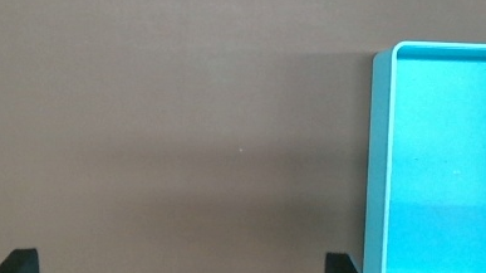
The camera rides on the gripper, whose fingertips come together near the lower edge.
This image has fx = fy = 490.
Operator: How big is the sideways gap from the hand to the bin at column 379, row 162, and which way? A rough figure will do.
Robot: Approximately 199 mm to the right.
Operator: Along the approach vector, what's the offset from the TCP to the bin at column 379, row 162? A rough figure will do.
Robot: About 387 mm.
